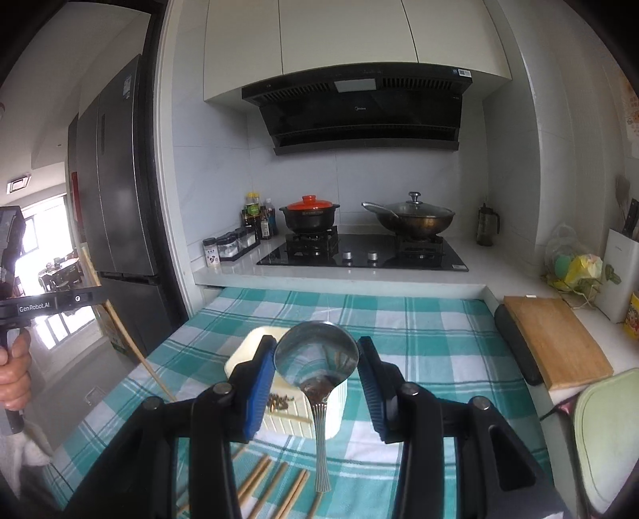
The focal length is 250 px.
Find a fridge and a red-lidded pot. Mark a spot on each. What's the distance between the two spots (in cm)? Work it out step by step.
Fridge: at (116, 188), depth ≈ 79.2 cm
Red-lidded pot: at (311, 215), depth ≈ 93.3 cm
Difference across the image ≈ 91.1 cm
Depth difference = 93.3 − 79.2 = 14.1 cm
Total distance = √(difference across the image² + depth difference²) = √(91.1² + 14.1²) = 92.2 cm
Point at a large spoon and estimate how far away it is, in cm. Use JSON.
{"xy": [316, 355], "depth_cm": 11.9}
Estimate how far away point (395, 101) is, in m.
0.789
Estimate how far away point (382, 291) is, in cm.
70.5
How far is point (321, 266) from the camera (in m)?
0.834
